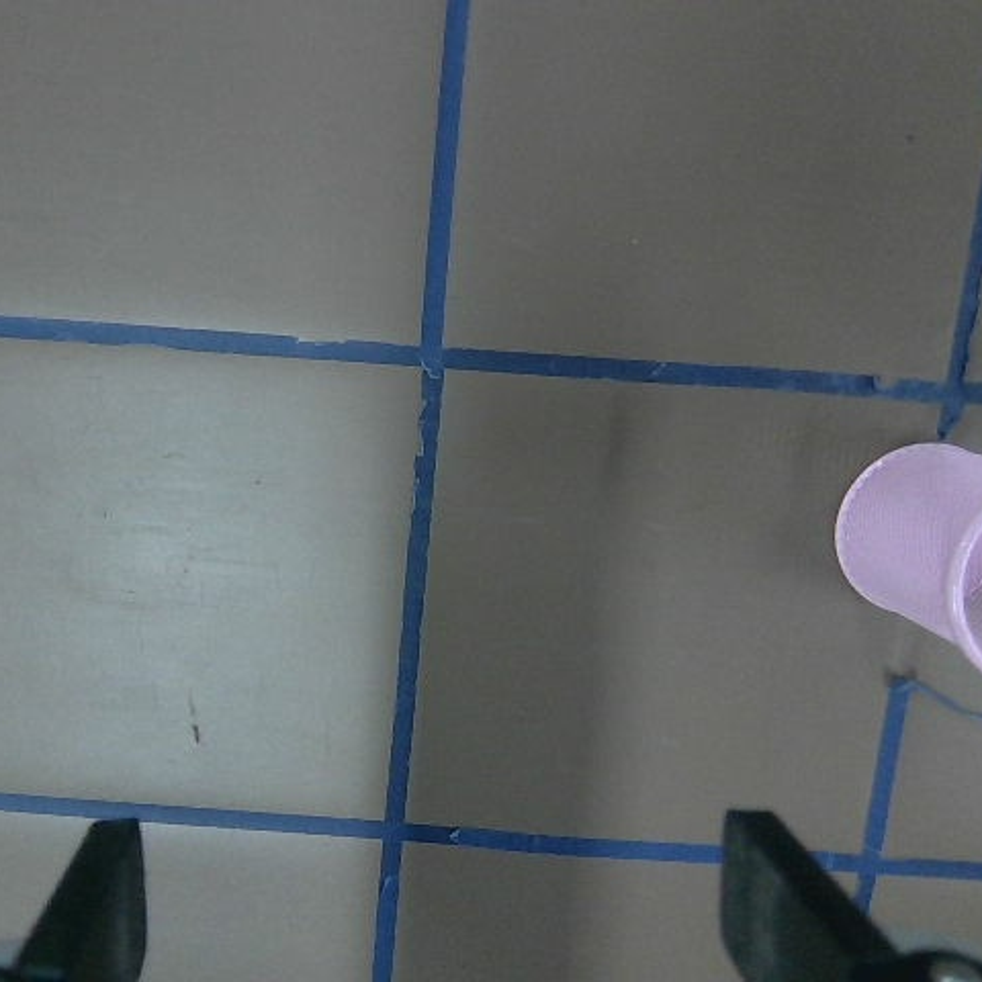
to line up with the cup @ (917,530), should the gripper go left or right?
=> right
Does a forward move of 330 mm take the gripper's fingertips past the cup @ (917,530)? Reply YES or NO.
=> YES
Should the gripper go down or up in the frame to narrow its gap to the cup @ (917,530)?
=> up
